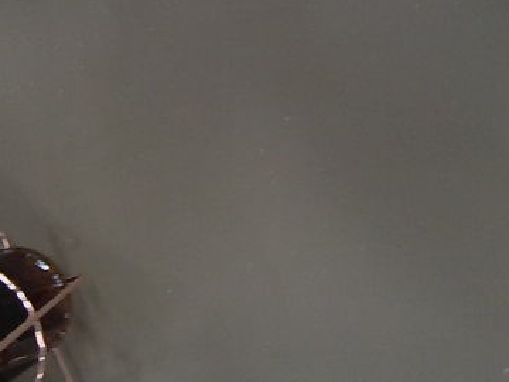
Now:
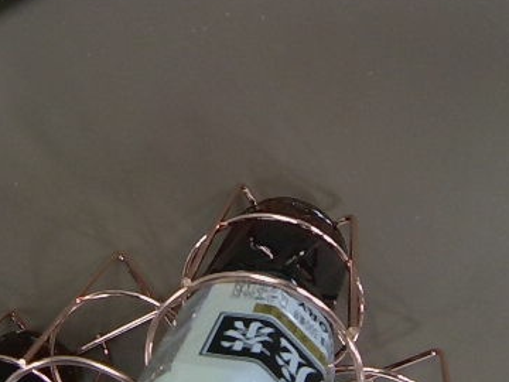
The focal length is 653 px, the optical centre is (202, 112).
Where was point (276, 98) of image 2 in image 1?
[62, 162]
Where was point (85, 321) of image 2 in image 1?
out of view
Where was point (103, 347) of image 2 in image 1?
out of view
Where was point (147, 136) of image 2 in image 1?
out of view
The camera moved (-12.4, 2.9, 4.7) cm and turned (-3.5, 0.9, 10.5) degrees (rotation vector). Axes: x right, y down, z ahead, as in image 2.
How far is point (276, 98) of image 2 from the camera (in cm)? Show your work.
In image 1: (62, 162)
Lens distortion: small
Corrected for the turn = (62, 162) rotated by (3.5, -0.9, -10.5) degrees = (60, 148)
Shift in x = 60 - 276 = -216 px
Pixels from centre = 60 - 202 = -142 px
Depth = (focal length * move right - pixels from centre * move ahead) / shift = (653 * (-12.4) - (-142) * 4.7) / (-216) = (-8097.2 - (-667.4)) / (-216) = -7429.8 / (-216) = 34.4 cm
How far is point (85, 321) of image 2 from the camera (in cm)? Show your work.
In image 1: out of view, so can't triangulate
Depth ≈ 40.3 cm
